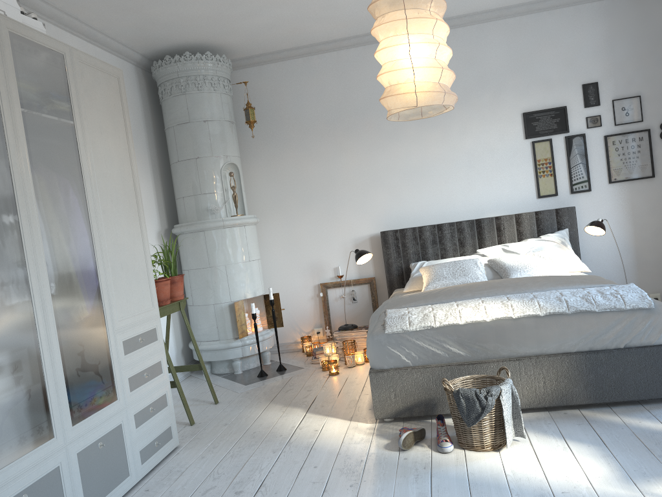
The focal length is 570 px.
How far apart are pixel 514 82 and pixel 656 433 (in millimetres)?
3357

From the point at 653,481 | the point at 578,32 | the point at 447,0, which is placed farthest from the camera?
the point at 578,32

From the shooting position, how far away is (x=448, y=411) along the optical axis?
3169 mm

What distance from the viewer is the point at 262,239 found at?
555cm

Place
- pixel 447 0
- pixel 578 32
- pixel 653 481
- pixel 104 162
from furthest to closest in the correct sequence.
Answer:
pixel 578 32 > pixel 447 0 > pixel 104 162 > pixel 653 481

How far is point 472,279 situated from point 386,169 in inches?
57.6

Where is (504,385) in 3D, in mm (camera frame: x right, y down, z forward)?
(819, 596, 2706)

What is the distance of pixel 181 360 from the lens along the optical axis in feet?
16.8

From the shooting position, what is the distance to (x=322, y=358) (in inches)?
186

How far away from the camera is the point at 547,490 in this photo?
228cm

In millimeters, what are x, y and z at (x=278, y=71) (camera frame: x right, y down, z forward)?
(-496, -1765, 5400)

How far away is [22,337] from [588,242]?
14.5 ft

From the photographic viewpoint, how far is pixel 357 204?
17.6 feet

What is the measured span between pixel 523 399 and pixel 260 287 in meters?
2.65

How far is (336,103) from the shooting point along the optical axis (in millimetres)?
5331

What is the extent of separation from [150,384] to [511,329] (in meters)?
1.97

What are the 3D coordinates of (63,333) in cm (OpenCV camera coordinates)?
(-148, 41, 317)

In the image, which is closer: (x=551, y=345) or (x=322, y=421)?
(x=551, y=345)

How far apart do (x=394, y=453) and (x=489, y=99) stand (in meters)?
3.46

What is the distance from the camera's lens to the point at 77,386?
10.1ft

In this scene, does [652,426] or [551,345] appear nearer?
[652,426]

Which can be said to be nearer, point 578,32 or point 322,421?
point 322,421

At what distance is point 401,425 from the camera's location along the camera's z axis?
10.5ft
